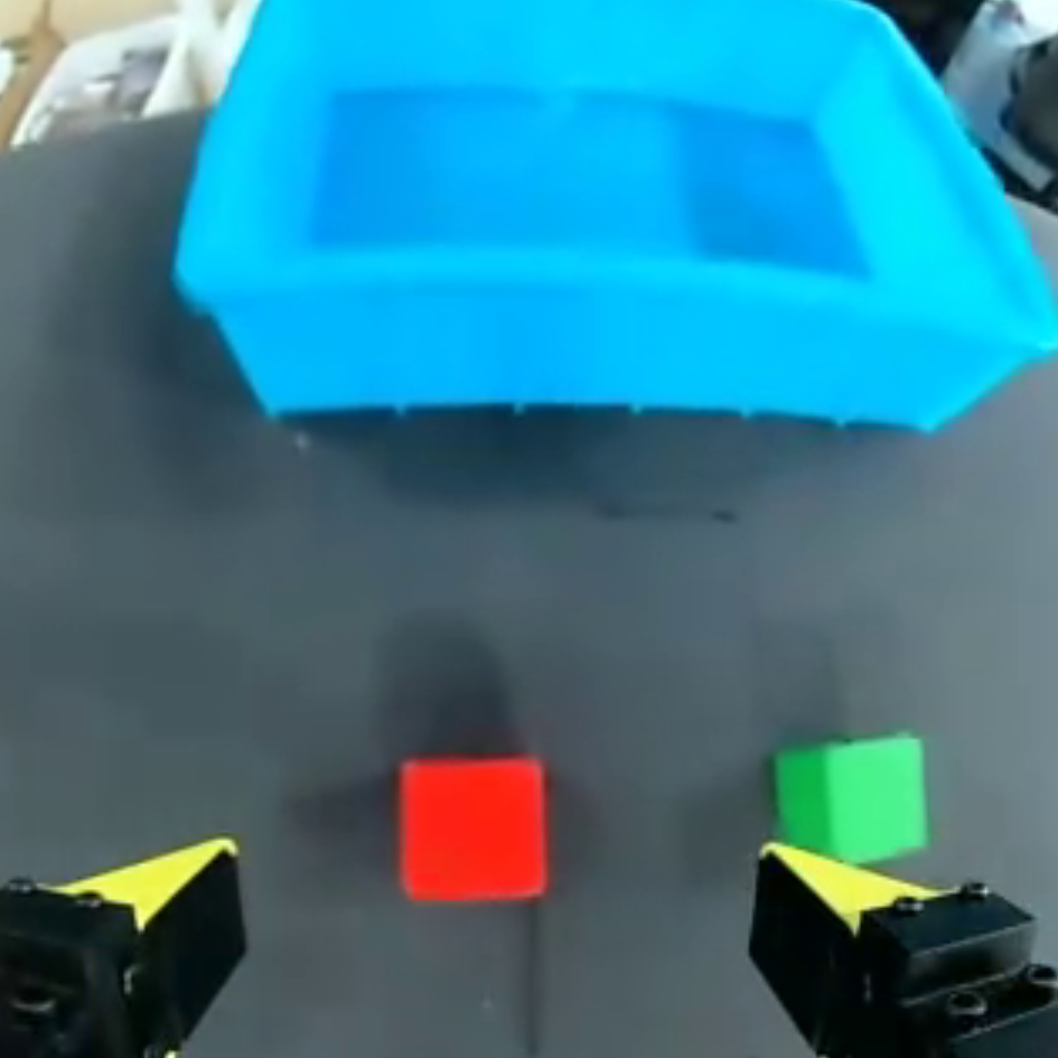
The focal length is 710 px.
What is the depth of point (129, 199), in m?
0.216
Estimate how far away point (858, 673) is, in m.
0.189
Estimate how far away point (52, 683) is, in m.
0.174
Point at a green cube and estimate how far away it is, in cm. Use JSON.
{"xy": [851, 797], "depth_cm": 15.2}
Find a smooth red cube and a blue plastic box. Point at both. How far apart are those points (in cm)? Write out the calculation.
Smooth red cube: at (471, 811), depth: about 14.6 cm
Blue plastic box: at (508, 172), depth: about 22.0 cm
Gap in the image plane: about 19.6 cm
Depth gap = 22.0 - 14.6 = 7.4 cm
Straight-line distance = sqrt(gap in the image plane^2 + depth gap^2) = sqrt(19.6^2 + 7.4^2) = 21.0 cm
